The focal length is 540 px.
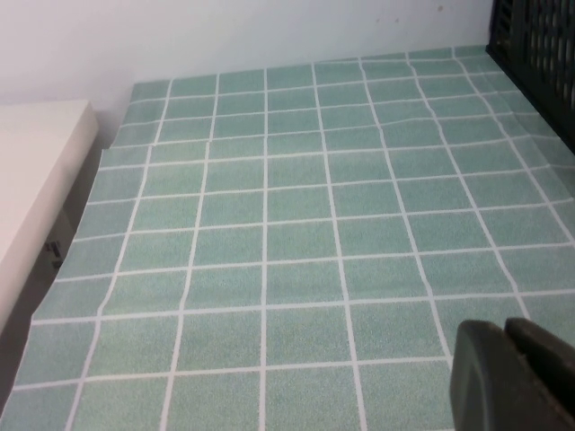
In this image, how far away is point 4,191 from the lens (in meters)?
0.461

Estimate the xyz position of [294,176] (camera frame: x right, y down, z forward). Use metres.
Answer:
(0.004, -0.037, 0.436)

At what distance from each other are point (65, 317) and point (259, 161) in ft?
0.648

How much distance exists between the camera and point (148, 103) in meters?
0.561

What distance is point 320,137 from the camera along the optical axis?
479 millimetres

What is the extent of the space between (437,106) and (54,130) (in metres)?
0.367

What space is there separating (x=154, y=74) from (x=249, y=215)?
27.9cm

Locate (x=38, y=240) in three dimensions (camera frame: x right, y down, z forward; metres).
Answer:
(-0.202, 0.015, 0.443)

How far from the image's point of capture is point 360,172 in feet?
1.420

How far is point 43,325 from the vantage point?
13.15 inches

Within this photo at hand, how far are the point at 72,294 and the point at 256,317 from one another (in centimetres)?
12.4

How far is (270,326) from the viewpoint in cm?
31.7

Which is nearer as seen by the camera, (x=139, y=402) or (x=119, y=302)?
(x=139, y=402)

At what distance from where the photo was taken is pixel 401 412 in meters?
0.269

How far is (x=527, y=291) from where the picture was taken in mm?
324

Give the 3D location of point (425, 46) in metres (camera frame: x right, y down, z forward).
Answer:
(0.147, -0.192, 0.598)

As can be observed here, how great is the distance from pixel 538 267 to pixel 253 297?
17.6 cm

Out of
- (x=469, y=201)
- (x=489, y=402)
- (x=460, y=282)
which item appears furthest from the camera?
(x=469, y=201)

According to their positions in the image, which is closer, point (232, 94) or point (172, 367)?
point (172, 367)

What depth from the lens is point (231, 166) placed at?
17.94 inches

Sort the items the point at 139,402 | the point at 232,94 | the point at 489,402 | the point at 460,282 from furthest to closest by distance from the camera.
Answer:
the point at 232,94
the point at 460,282
the point at 139,402
the point at 489,402

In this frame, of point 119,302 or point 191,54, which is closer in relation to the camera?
point 119,302

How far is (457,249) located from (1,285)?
31.2 centimetres
